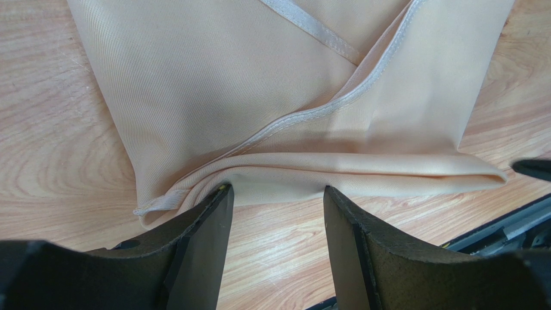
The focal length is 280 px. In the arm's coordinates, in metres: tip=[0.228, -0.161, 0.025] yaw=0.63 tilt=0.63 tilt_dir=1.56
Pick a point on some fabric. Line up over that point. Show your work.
Fabric: at (249, 110)
Spot straight below the gripper: (273, 187)
Gap right in the image ≈ -0.008 m
Gap up in the image ≈ 0.042 m
Image right, in the arm's axes = (cos(yaw), sin(yaw)) = (cos(0.63), sin(0.63)) = (0.808, 0.589)
Image up, in the arm's axes = (-sin(yaw), cos(yaw)) = (-0.589, 0.808)
Move = gap right × image right + gap up × image up = -0.008 × (0.808, 0.589) + 0.042 × (-0.589, 0.808) = (-0.031, 0.029) m
Goal = tip + move = (0.228, -0.161) + (-0.031, 0.029) = (0.197, -0.132) m
Distance to move = √((-0.031)² + 0.029²) = 0.042 m
Already lined up (within 0.02 m)? 0.042 ≥ 0.02, so no
